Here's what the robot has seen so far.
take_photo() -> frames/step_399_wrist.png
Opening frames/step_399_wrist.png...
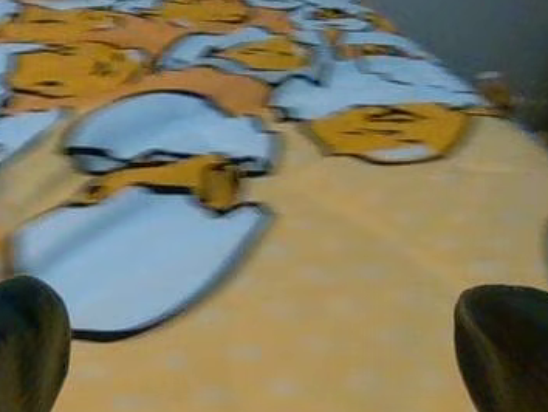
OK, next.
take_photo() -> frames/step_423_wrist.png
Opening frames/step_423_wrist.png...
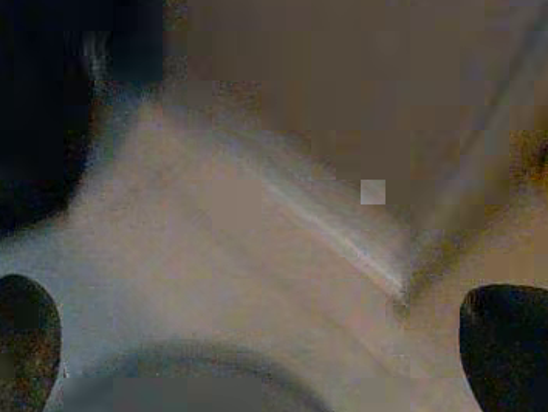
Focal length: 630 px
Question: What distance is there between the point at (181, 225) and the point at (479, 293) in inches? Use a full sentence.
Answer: The segment joining the point at (181, 225) and the point at (479, 293) has a length of 31.2 inches.

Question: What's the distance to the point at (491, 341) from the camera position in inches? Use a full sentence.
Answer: The distance from the camera to the point at (491, 341) is 3.8 inches.

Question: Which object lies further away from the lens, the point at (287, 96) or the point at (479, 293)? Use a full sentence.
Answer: Checking the point at (287, 96) against the point at (479, 293), the farther from the camera turns out to be the point at (287, 96).

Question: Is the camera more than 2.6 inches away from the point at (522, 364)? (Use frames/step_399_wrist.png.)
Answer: Yes.

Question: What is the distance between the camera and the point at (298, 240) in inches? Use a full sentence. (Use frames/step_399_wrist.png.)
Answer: In camera coordinates, the point at (298, 240) has a depth of 11.9 inches.

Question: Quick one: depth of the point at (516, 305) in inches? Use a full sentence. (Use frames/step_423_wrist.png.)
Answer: From where the picture was taken, the point at (516, 305) is about 3.6 inches away.

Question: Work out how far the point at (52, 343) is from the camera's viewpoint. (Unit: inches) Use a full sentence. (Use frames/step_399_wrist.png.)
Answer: The depth of the point at (52, 343) is 3.6 inches.

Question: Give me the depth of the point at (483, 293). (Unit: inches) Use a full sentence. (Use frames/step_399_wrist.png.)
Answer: The point at (483, 293) has a depth from the camera of 4.0 inches.

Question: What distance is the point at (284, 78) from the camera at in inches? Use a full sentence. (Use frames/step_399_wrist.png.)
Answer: From the lens, the point at (284, 78) is about 20.2 inches away.

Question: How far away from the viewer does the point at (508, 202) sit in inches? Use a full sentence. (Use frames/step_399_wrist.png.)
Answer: The camera sees the point at (508, 202) at a depth of 14.0 inches.

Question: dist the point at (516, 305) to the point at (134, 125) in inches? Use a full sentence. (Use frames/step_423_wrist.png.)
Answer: The straight-line distance between the point at (516, 305) and the point at (134, 125) is 37.0 inches.

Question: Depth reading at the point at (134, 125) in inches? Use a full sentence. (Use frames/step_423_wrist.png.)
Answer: The point at (134, 125) has a depth from the camera of 38.7 inches.

